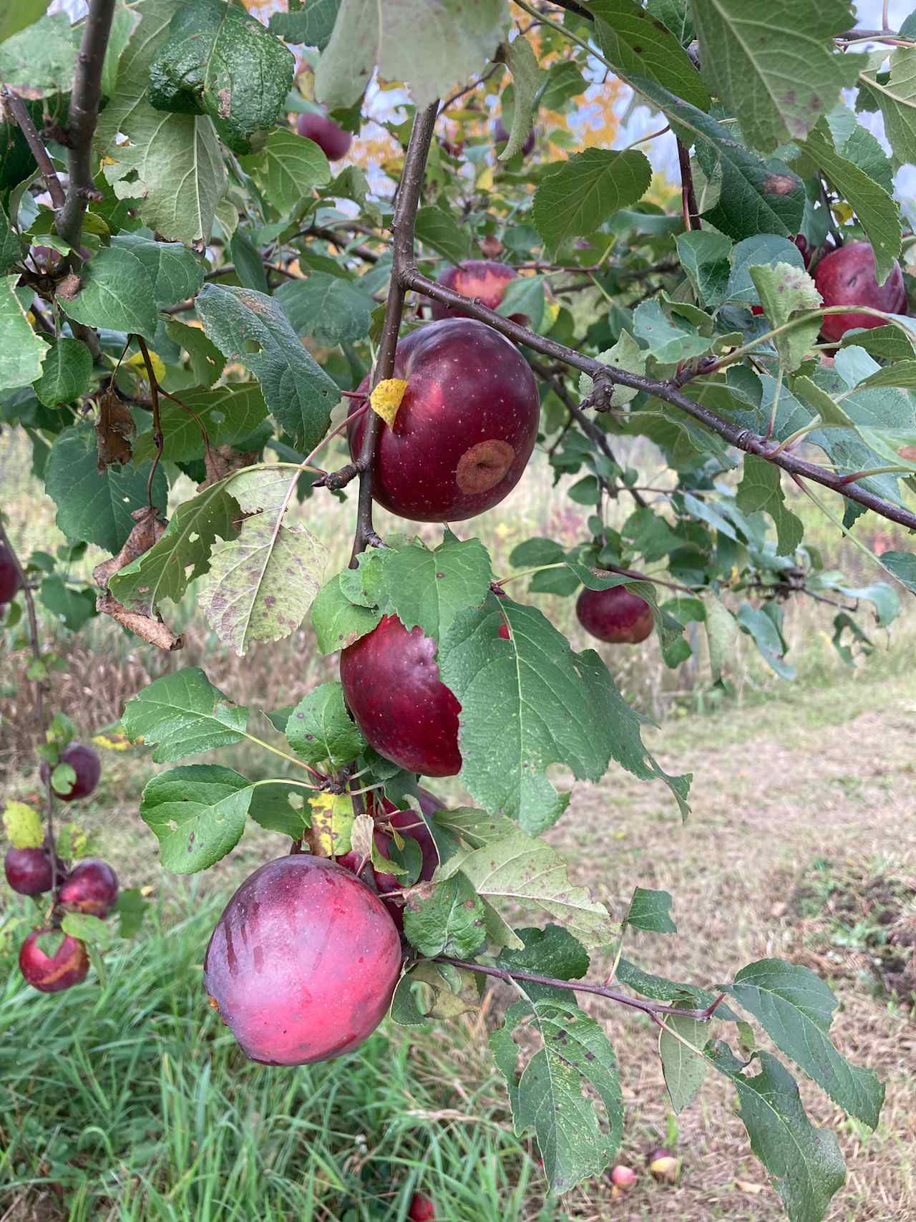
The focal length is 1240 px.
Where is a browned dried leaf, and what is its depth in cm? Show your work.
Pixel: (132, 544)
Edge pixels: (96, 584), (158, 510)
Size in the image = √((158 − 96)² + (584 − 510)²) = 97 px
Physical size ≈ 4.3 cm
Depth = focal length × physical size / size in the image = 1240 × 4.3 / 97 = 55.0 cm
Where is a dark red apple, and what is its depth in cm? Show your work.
Pixel: (302, 962)
Edge pixels: (280, 1062), (324, 859)
Size in the image = √((324 − 280)² + (1062 − 859)²) = 208 px
Physical size ≈ 7.6 cm
Depth = focal length × physical size / size in the image = 1240 × 7.6 / 208 = 45.3 cm
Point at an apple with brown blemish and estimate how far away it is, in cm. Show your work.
Pixel: (454, 424)
Edge pixels: (418, 520), (489, 326)
Size in the image = √((489 − 418)² + (520 − 326)²) = 207 px
Physical size ≈ 8.4 cm
Depth = focal length × physical size / size in the image = 1240 × 8.4 / 207 = 50.3 cm
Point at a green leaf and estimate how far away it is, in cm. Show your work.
Pixel: (534, 713)
Edge pixels: (458, 617), (680, 800)
Size in the image = √((680 − 458)² + (800 − 617)²) = 288 px
Physical size ≈ 10.0 cm
Depth = focal length × physical size / size in the image = 1240 × 10.0 / 288 = 43.1 cm
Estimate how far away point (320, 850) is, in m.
0.477
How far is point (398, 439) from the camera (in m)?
0.501
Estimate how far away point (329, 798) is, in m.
0.473
